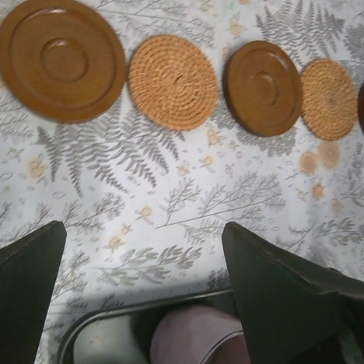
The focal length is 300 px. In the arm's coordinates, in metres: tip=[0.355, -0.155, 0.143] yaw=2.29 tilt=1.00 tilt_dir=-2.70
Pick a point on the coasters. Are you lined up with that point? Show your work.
Coasters: pixel (173, 82)
Going straight down, the gripper lands at: (87, 220)
Error right in the picture ~ 0.082 m
Error up in the picture ~ 0.137 m
Picture right, in the arm's axes = (cos(yaw), sin(yaw)) = (cos(2.29), sin(2.29)) = (-0.659, 0.752)
Picture up, in the arm's axes = (-sin(yaw), cos(yaw)) = (-0.752, -0.659)
Move = error right * picture right + error up * picture up = 0.082 * (-0.659, 0.752) + 0.137 * (-0.752, -0.659) = (-0.157, -0.029) m
Target = tip + move = (0.355, -0.155) + (-0.157, -0.029) = (0.198, -0.184) m
Length of the move = sqrt((-0.157)**2 + (-0.029)**2) = 0.160 m
Lined up (within 0.02 m)? 0.160 >= 0.02, so no
